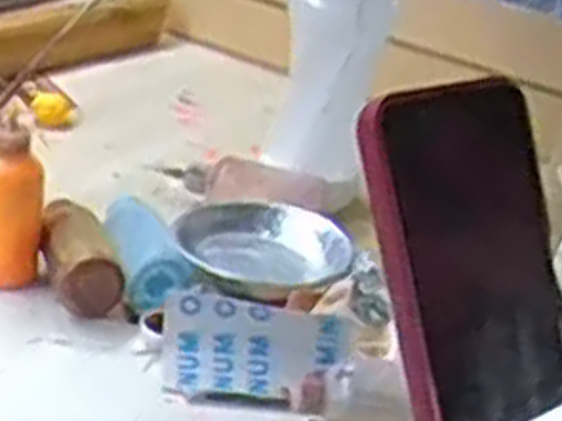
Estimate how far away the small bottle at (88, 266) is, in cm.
65.1
